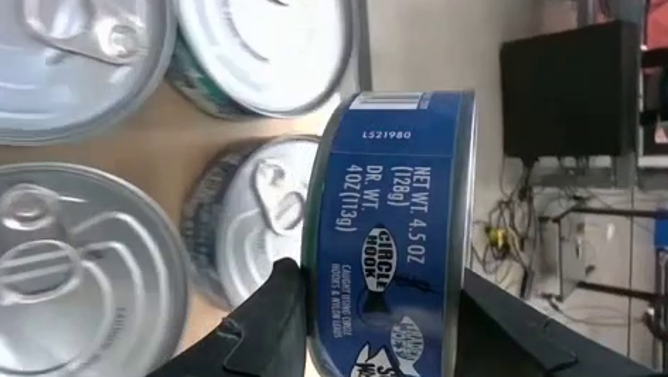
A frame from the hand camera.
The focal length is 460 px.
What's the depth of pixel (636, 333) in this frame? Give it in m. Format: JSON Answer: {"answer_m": 3.47}
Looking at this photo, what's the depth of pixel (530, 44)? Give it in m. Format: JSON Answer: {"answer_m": 2.25}
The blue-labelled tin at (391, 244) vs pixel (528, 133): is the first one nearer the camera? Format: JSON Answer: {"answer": true}
